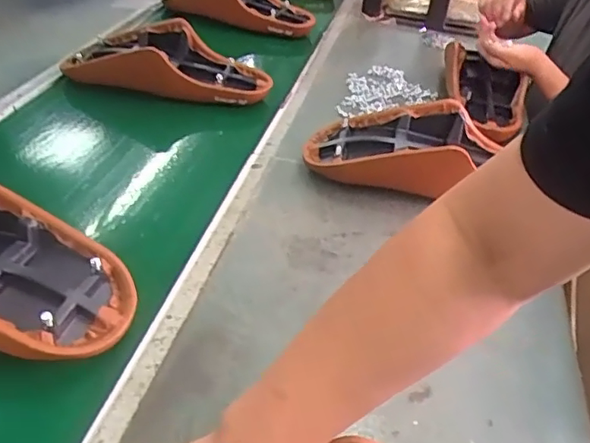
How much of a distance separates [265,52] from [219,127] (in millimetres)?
422

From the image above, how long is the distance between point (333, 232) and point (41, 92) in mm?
699

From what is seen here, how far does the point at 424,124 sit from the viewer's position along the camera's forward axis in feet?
3.391

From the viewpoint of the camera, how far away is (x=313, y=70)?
4.583ft

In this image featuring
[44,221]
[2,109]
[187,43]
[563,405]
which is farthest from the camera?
[187,43]

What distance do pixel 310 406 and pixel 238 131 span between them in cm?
99.4

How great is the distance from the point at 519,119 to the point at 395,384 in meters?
0.960

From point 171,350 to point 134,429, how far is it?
0.107m

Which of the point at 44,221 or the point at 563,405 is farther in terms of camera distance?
the point at 44,221

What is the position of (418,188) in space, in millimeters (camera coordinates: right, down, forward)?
(215, -58, 979)

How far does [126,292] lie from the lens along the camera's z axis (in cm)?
73.8

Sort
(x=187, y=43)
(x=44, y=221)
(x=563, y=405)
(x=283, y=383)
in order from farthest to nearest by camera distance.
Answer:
(x=187, y=43) > (x=44, y=221) > (x=563, y=405) > (x=283, y=383)

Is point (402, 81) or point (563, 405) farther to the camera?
point (402, 81)

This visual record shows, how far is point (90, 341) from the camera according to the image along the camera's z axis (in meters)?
0.672

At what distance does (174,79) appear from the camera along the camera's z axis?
1.164 m

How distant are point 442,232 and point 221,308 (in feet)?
1.503

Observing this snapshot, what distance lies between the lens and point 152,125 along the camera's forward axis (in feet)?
4.196

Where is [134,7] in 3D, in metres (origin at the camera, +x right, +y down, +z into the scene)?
(-0.492, -0.652, 1.722)

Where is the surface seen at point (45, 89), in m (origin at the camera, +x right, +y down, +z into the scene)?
(-0.516, -0.273, 1.163)

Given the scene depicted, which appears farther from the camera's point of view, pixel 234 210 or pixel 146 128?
pixel 146 128

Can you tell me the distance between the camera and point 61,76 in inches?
46.72

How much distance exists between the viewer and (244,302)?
76.5 centimetres

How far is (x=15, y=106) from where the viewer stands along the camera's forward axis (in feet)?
3.775
